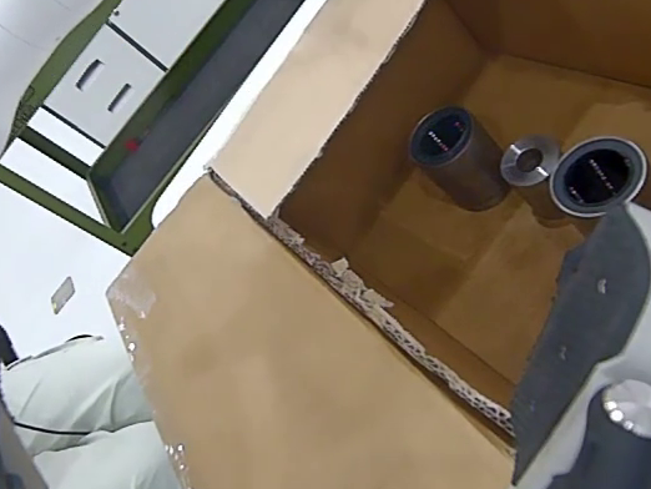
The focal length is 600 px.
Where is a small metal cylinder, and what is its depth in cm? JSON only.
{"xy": [452, 149], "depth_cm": 43.6}
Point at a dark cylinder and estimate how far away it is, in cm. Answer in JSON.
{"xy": [601, 176], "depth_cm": 33.5}
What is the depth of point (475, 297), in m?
0.42
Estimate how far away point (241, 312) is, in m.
0.33
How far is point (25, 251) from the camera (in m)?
2.60
